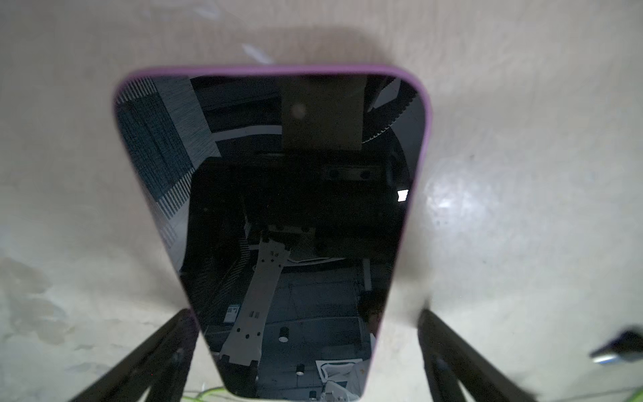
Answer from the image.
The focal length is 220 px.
Depth estimate for the surface at (552, 333), please.
9.3cm.
Measure the surface at (265, 208) to the surface at (85, 193), straight line.
5.7cm.
What's the distance from my viewpoint to the surface at (265, 208)?
7.2cm.
When you look at this photo, can you tell me which of the two, the surface at (233, 361) or the surface at (399, 300), is positioned farther away from the camera that took it?
The surface at (233, 361).
What's the distance to the surface at (480, 358) from the camera position?
7.0cm.
